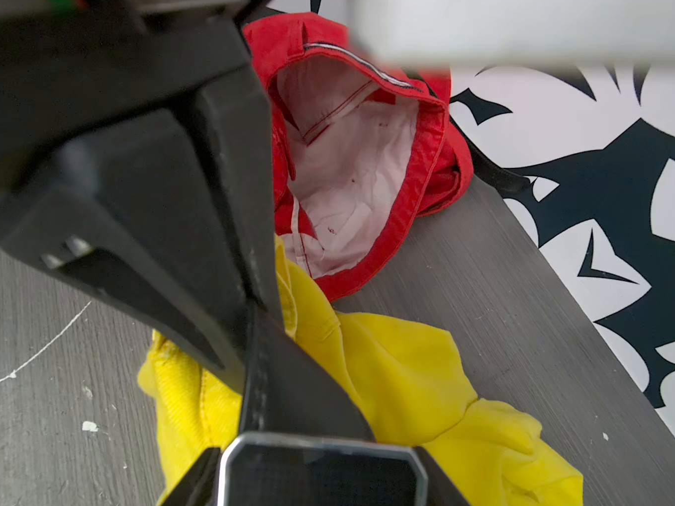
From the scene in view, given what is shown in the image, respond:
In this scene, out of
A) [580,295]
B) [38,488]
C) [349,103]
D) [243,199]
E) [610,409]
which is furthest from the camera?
[580,295]

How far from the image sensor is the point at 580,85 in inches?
18.63

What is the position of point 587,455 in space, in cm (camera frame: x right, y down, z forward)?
(26.5, 20.1, 35.8)

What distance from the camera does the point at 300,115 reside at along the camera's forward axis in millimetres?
383

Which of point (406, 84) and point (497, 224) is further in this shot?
point (497, 224)

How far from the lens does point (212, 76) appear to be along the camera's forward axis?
2.87 inches

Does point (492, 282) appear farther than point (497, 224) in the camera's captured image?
No

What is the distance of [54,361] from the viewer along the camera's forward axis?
24.6cm

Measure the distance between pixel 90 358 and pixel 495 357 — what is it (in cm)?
40.1

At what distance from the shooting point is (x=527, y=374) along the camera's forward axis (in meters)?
0.389

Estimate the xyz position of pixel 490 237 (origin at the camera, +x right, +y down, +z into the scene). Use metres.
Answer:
(0.221, -0.020, 0.502)

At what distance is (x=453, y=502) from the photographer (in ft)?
0.227

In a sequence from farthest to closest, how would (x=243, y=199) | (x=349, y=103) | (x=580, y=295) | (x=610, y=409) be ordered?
(x=580, y=295), (x=610, y=409), (x=349, y=103), (x=243, y=199)

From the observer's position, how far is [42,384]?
0.236m

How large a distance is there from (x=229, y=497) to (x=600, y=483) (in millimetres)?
446

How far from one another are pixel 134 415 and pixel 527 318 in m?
0.444

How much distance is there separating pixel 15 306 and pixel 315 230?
26.6 centimetres

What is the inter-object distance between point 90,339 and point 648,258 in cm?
61.4

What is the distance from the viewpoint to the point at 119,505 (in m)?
0.214

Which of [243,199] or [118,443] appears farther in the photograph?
[118,443]

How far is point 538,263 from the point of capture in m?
0.504

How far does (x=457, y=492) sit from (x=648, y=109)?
1.724 feet

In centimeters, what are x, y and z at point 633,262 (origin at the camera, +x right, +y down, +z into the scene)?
(37.6, 1.3, 44.5)
